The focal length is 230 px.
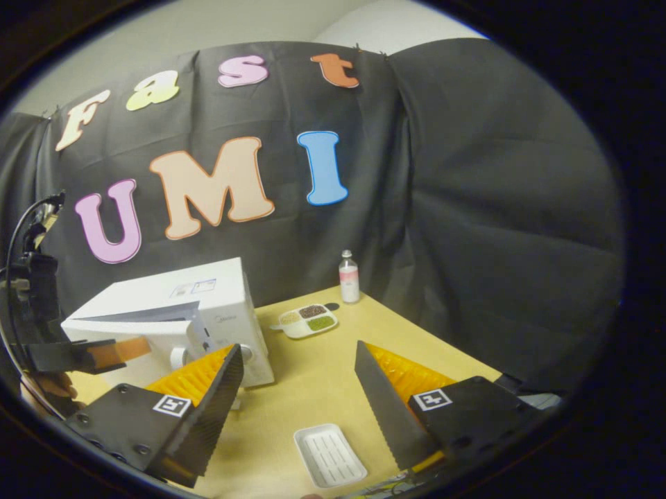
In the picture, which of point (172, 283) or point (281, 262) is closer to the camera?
point (172, 283)

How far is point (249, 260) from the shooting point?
0.696 metres

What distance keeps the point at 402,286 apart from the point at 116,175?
4.137 feet

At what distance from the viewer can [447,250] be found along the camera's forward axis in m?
0.818

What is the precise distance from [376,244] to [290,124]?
2.021 feet

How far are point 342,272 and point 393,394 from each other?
620 mm

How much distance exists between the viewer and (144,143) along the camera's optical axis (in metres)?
0.439

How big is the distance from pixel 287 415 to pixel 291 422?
0.072 ft

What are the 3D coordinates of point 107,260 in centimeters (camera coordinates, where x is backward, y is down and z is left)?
(-46.8, 3.5, 77.6)

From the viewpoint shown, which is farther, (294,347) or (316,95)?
(316,95)

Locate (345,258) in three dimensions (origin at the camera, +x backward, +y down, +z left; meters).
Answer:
(-0.698, 0.033, -0.041)

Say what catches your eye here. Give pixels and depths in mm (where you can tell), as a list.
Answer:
- small bottle [348, 277]: 693 mm
- microwave [176, 298]: 317 mm
- white ribbed tray [330, 455]
- table [308, 395]: 356 mm
- white divided plate [308, 320]: 638 mm

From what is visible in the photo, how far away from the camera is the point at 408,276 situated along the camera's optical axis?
0.980 meters

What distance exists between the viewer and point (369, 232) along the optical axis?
865 millimetres

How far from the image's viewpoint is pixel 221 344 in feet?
1.012

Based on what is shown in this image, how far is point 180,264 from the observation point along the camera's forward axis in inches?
23.34

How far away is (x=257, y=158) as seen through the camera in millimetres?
621

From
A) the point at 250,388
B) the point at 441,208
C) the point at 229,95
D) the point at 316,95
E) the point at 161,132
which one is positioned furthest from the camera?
the point at 441,208
